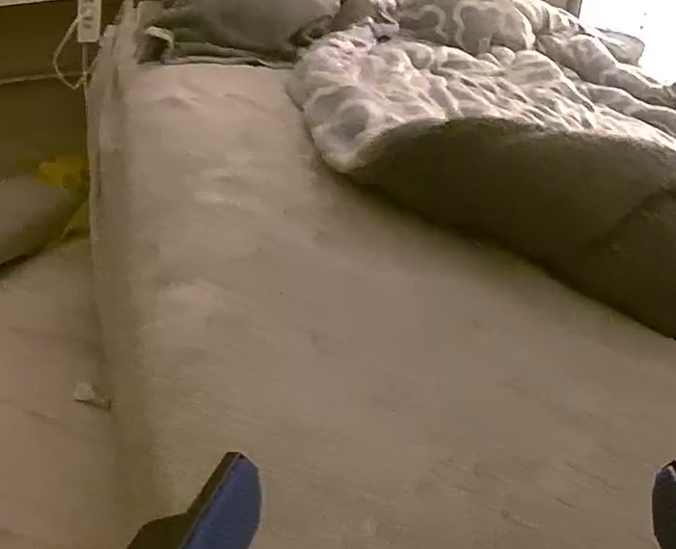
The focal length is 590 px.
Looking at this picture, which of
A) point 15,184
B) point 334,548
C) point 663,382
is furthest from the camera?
point 15,184

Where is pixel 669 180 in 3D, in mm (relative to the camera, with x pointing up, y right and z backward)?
(74, 245, -391)

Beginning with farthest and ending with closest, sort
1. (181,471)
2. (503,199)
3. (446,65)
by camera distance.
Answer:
(446,65) > (503,199) > (181,471)

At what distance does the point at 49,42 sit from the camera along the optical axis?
1403 mm

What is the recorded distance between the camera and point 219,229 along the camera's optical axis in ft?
1.540

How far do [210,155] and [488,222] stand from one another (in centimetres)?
30.3

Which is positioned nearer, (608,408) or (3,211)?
(608,408)

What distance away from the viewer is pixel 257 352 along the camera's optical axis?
0.342 metres

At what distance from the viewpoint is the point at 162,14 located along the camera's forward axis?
3.579 ft

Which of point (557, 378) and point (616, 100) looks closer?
point (557, 378)

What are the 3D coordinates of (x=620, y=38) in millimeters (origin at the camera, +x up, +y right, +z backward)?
(784, 875, -1648)

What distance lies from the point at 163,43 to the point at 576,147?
2.789ft

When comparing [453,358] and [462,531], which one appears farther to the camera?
[453,358]

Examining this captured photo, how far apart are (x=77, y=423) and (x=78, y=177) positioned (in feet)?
2.578

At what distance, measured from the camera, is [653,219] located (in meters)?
0.383

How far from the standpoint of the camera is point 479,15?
4.439 ft

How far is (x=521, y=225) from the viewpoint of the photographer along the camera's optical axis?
0.438 m

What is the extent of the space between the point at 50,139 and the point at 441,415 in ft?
5.280

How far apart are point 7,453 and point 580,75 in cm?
149.9

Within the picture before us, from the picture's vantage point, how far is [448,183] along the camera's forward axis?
45.9 cm

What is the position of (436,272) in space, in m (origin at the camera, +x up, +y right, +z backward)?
(0.002, 0.071, -0.429)

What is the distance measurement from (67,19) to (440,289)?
144.6cm

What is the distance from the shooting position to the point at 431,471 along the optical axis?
265 millimetres
